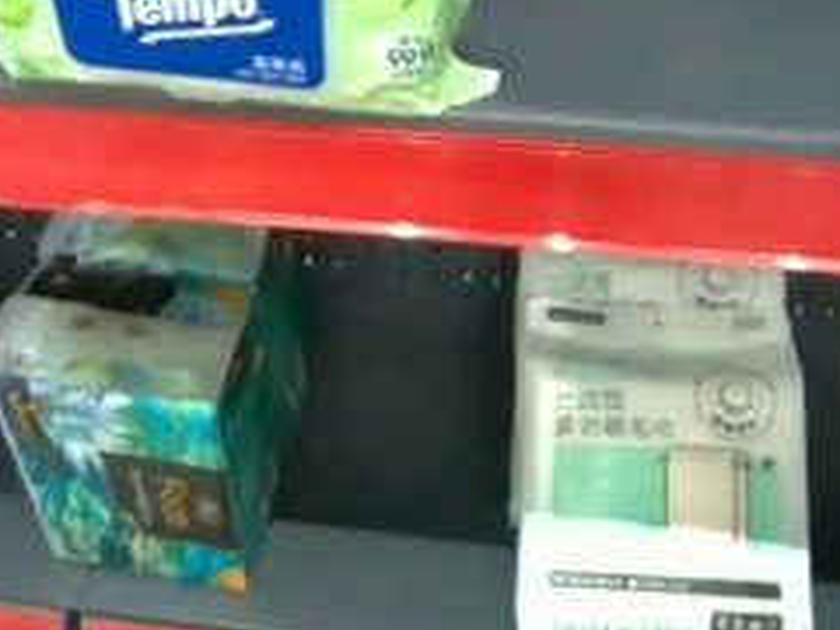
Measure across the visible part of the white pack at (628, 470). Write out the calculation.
Real span ≈ 16.6 cm
Edges: (516, 470), (803, 470)
Span in the image = 803 − 516 = 287 px
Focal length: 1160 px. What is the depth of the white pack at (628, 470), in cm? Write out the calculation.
Depth = focal length × real span / span in the image = 1160 × 16.6 / 287 = 67.1 cm
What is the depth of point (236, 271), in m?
0.64
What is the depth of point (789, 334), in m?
0.76
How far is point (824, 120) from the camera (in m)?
0.40
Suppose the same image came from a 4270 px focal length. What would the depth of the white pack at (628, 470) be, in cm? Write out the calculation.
Depth = focal length × real span / span in the image = 4270 × 16.6 / 287 = 247.0 cm
